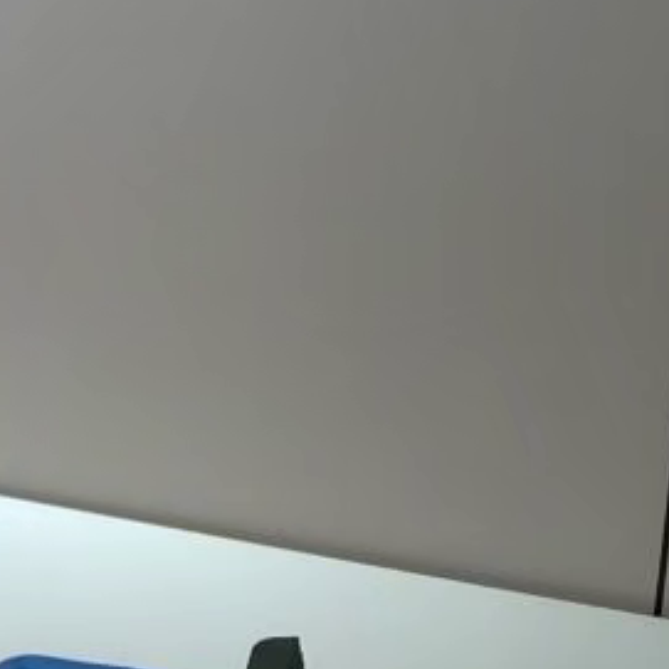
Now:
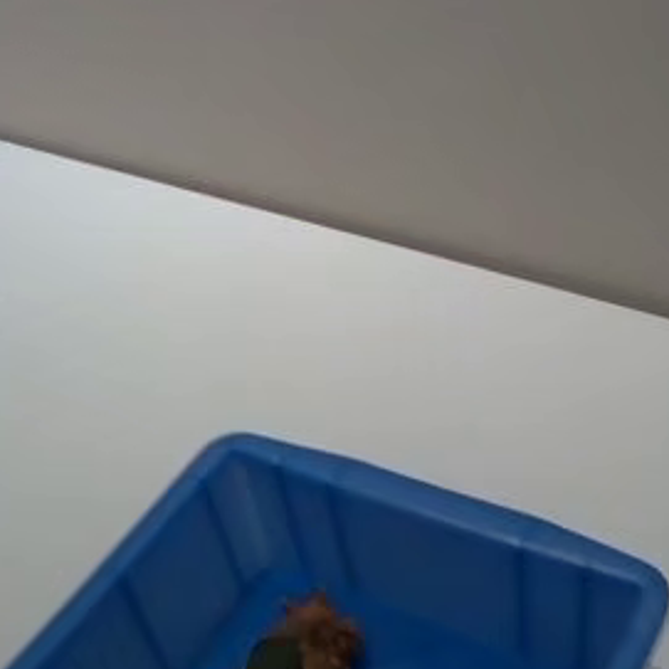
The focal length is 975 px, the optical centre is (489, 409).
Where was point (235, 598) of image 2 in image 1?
out of view
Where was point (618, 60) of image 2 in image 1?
[359, 364]
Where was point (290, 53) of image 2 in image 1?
[84, 369]
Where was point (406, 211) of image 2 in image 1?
[185, 500]
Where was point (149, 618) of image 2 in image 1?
out of view
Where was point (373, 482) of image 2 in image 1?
out of view
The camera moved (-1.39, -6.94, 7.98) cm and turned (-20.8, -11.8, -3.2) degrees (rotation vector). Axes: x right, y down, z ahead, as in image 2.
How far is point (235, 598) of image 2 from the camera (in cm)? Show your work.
Match in image 1: out of view, so can't triangulate
Estimated depth ~ 38.2 cm
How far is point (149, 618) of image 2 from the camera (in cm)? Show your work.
Match in image 1: out of view, so can't triangulate
Estimated depth ~ 33.6 cm
